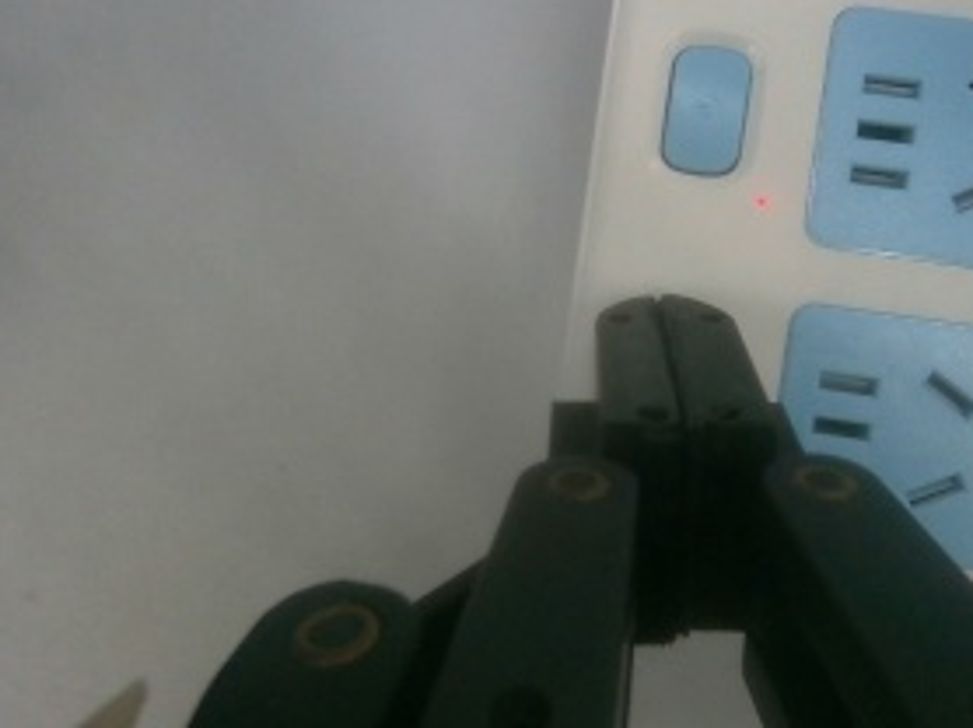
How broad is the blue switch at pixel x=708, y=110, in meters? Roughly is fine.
0.01 meters

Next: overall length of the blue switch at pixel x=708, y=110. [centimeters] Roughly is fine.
2 centimeters

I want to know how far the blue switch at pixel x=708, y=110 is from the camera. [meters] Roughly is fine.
0.11 meters

